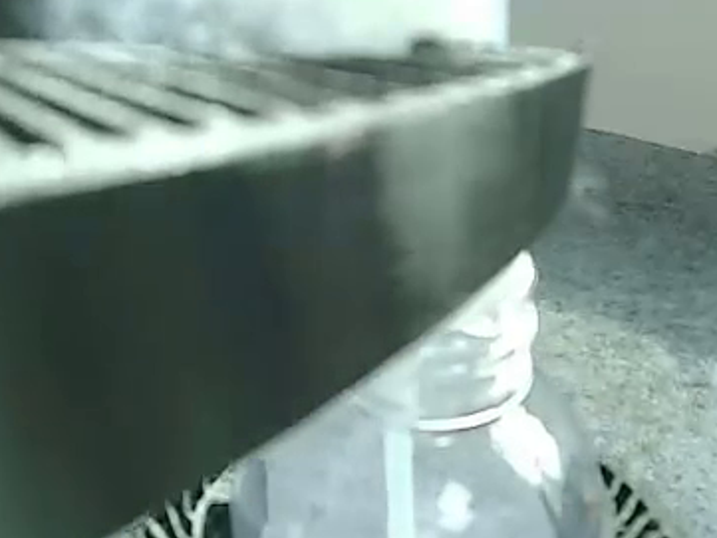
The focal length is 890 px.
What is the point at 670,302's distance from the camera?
0.34m

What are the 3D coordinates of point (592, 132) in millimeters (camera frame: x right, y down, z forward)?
(120, -70, 459)

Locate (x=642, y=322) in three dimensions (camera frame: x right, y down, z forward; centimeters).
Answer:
(10.7, 2.0, 33.3)

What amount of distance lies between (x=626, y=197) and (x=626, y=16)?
3.47 inches

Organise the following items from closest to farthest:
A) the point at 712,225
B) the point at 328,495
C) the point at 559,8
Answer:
the point at 328,495, the point at 712,225, the point at 559,8

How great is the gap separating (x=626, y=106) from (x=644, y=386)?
190 millimetres

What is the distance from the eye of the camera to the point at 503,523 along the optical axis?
10.3cm

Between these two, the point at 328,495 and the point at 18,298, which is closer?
the point at 18,298

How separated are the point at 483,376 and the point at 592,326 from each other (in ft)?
0.79

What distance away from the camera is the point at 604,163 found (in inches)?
16.96

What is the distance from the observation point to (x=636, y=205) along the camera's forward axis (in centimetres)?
40.1

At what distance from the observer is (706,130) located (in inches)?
17.23

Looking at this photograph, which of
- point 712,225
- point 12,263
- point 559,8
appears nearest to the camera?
point 12,263

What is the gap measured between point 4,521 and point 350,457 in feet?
0.20

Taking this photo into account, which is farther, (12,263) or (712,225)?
(712,225)

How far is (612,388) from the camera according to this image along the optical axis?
0.995 ft

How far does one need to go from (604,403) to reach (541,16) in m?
0.22

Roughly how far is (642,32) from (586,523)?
1.202ft

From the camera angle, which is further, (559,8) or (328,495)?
(559,8)

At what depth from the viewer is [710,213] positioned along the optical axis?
1.305ft

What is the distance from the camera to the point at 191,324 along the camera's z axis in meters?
0.04

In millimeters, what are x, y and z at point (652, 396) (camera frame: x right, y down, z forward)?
(100, 43, 301)

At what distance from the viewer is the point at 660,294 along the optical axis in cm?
34.8
